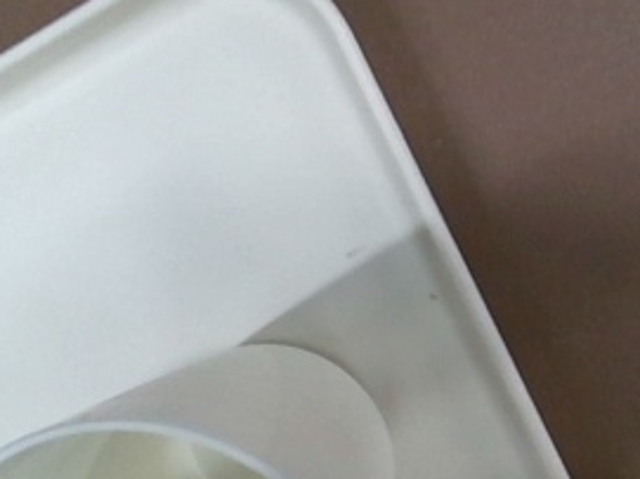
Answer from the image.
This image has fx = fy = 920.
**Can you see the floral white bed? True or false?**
False

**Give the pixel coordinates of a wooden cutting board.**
There isn't a wooden cutting board in this view.

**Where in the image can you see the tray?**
<100, 182>

